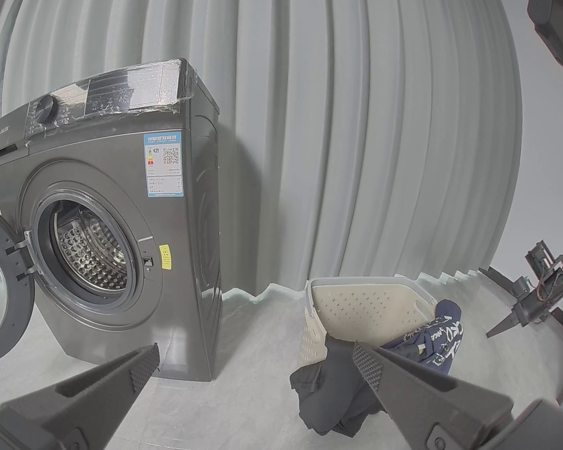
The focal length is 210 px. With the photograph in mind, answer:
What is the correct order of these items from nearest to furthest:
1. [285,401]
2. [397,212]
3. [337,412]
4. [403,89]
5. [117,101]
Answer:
[117,101] < [337,412] < [285,401] < [403,89] < [397,212]

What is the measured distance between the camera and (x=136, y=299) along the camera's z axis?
0.40 m

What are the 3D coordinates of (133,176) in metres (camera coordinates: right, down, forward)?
(-0.265, -0.095, 0.315)

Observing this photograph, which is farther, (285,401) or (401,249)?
(401,249)

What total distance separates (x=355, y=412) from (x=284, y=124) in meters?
1.02

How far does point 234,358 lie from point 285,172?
2.627 ft

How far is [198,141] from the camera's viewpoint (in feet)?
1.27

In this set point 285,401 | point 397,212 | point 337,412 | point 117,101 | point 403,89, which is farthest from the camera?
point 397,212

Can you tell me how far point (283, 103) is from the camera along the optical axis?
794 mm

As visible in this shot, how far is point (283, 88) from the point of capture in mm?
772

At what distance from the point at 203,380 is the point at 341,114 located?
3.749 ft

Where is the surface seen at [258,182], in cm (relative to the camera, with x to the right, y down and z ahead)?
(-9.1, -17.6, 84.2)

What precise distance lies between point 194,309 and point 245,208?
544 mm

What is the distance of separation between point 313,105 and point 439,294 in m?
1.40

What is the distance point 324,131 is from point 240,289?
2.777 ft

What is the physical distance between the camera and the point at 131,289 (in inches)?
15.39

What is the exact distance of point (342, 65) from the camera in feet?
2.47

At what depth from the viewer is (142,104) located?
0.27m

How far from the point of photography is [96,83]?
0.801 feet

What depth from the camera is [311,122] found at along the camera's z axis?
819 mm

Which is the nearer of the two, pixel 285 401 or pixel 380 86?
pixel 285 401

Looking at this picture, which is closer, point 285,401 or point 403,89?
point 285,401

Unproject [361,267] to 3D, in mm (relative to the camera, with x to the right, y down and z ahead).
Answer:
(428, 218, 1060)
